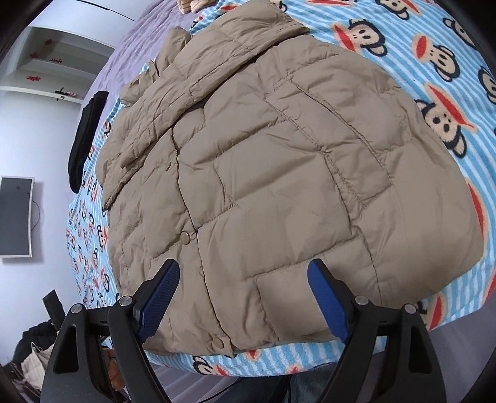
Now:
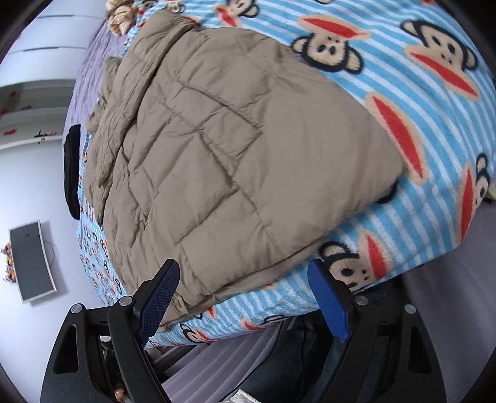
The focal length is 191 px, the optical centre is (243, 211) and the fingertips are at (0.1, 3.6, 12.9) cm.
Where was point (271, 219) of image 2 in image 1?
[392, 275]
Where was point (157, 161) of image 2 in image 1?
[246, 166]
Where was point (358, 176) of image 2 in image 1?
[467, 254]
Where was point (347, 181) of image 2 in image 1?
[461, 258]
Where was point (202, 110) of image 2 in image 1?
[332, 131]
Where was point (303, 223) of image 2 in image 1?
[422, 286]
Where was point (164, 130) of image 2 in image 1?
[265, 130]
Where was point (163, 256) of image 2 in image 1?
[219, 287]
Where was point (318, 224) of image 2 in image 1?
[434, 288]
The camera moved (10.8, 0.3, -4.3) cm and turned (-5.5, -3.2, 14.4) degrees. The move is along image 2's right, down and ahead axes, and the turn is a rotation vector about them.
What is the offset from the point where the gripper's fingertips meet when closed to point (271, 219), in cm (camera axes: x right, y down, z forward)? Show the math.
Match in image 1: (392, 275)
Lens distortion: too large to triangulate
Depth by eye ≈ 15.3 cm
Right of the camera = (x - centre x) * depth / focal length = (271 - 243) * 15.3 / 191 = 2.2 cm
Down from the camera = (y - centre y) * depth / focal length = (219 - 211) * 15.3 / 191 = 0.6 cm
Offset = (right, down, depth) - fingertips = (2.2, 0.6, 15.3) - (0.1, 3.6, 12.9) = (2.1, -3.0, 2.4) cm
Would closing now pinch that exact spot? no
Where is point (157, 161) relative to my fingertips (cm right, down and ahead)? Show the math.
Match in image 1: (246, 166)
Lens distortion: too large to triangulate
Depth by eye ≈ 22.0 cm
Right of the camera ≈ -10.8 cm
Down from the camera ≈ -6.4 cm
Offset = (right, down, depth) - fingertips = (-10.8, -6.4, 22.0) - (0.1, 3.6, 12.9) = (-10.9, -10.0, 9.1) cm
Would closing now pinch that exact spot? no
